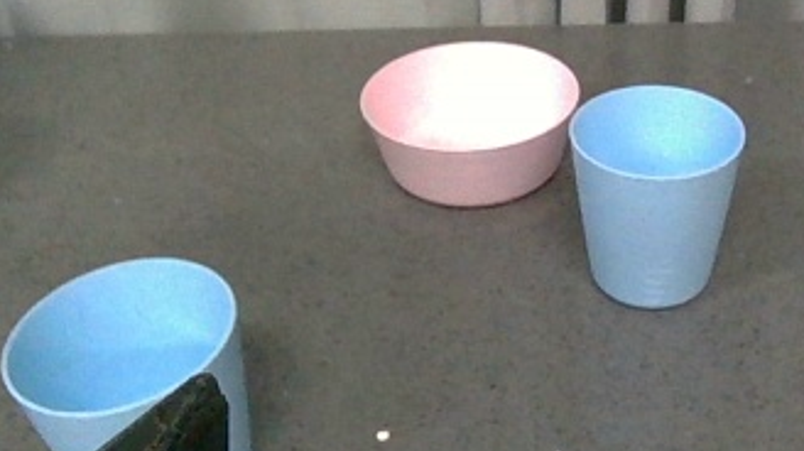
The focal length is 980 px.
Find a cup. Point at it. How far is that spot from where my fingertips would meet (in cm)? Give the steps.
Where the fingertips would meet: at (624, 397), depth ≈ 10.0 cm
Cup: at (658, 148), depth ≈ 46.6 cm
Forward = object depth - fingertip depth = 46.6 - 10.0 = 36.6 cm
Right of the fingertips ≈ 4.5 cm
Down from the fingertips ≈ -3.7 cm
Straight-line distance = √(forward² + right² + down²) = √(36.6² + 4.5² + (-3.7)²) = 37.1 cm
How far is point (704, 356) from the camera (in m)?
0.421
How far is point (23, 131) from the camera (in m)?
0.592
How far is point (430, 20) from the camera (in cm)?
71.1
